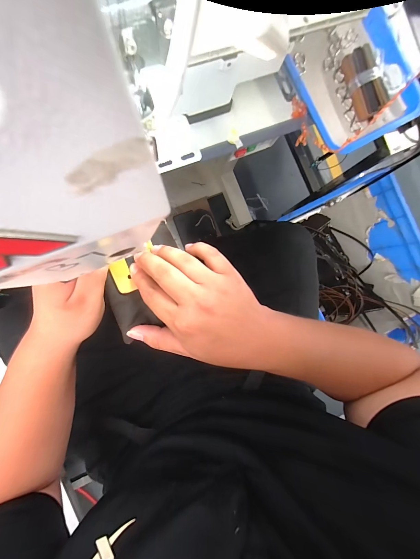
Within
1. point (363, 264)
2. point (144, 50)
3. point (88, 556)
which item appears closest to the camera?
point (144, 50)

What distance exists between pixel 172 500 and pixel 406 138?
2.823ft

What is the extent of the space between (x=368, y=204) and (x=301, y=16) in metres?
0.83

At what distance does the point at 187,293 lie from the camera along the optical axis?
0.21 m

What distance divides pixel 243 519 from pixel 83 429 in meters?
0.32

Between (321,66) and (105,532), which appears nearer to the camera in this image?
(105,532)

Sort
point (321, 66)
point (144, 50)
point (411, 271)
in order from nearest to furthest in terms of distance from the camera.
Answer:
point (144, 50), point (321, 66), point (411, 271)

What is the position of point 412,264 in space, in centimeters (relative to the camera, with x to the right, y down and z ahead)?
(76.6, -5.8, 88.8)

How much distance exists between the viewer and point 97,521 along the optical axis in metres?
0.23

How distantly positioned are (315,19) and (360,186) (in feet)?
2.48

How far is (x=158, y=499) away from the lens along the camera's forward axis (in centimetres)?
23.3

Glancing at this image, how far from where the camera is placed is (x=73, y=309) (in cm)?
21.9

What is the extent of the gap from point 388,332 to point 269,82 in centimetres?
91.8

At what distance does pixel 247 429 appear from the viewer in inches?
11.87

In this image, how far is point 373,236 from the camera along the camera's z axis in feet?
3.26

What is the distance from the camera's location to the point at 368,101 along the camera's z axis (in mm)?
417

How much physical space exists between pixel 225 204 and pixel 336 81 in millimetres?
655

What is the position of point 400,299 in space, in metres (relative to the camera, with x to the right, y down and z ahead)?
(0.813, 0.086, 1.000)

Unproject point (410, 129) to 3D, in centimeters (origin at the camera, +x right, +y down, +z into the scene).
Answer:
(50.5, -37.7, 59.0)

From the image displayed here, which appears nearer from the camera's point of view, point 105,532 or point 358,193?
point 105,532

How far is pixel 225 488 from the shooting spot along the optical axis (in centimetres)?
22.7

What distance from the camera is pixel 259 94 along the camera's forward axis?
418 mm

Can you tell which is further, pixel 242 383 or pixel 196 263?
pixel 242 383
